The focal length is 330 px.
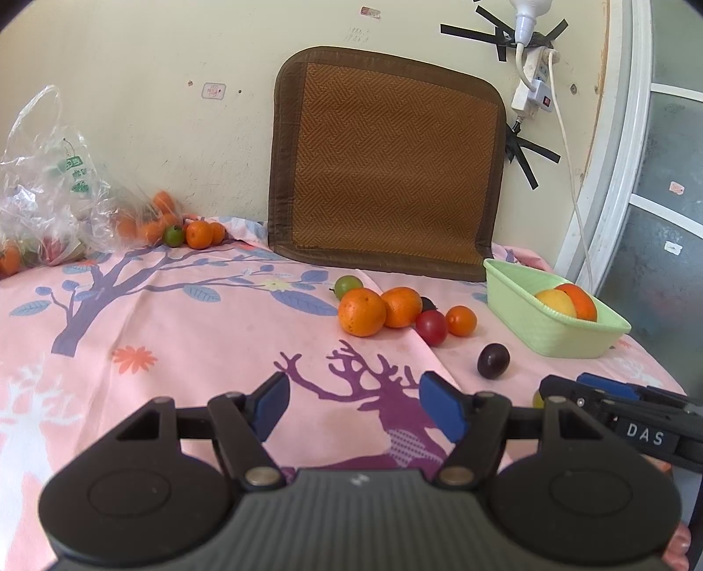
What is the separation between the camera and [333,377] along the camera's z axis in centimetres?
21.0

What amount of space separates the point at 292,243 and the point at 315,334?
0.226 meters

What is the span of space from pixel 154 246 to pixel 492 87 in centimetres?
56.4

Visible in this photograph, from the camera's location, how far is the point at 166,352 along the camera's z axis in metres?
0.188

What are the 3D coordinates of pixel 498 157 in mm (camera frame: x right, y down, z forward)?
(239, -249, 488)

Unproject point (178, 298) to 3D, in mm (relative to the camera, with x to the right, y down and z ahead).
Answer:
(-154, -3, 249)

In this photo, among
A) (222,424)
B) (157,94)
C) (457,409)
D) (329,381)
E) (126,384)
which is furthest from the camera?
(157,94)

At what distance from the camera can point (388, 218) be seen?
0.495 m

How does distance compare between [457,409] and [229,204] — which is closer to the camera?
[457,409]

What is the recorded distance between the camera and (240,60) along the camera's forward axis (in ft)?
1.114

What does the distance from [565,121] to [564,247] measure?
0.285 meters

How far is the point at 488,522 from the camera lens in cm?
4.4

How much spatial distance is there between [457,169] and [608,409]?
440 mm

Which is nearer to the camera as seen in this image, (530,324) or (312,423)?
(312,423)

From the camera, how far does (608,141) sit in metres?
0.493

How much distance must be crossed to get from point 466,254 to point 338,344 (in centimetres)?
36.5

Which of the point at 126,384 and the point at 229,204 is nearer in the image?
the point at 126,384

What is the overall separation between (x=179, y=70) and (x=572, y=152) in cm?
74.3

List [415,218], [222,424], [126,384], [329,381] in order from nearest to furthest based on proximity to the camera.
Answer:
1. [222,424]
2. [126,384]
3. [329,381]
4. [415,218]

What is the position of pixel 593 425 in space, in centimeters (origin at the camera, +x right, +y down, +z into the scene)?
(6.5, 3.4, 6.9)

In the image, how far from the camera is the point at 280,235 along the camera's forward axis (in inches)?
18.00

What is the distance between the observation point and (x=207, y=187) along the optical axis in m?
0.418

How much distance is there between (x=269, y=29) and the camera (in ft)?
1.067
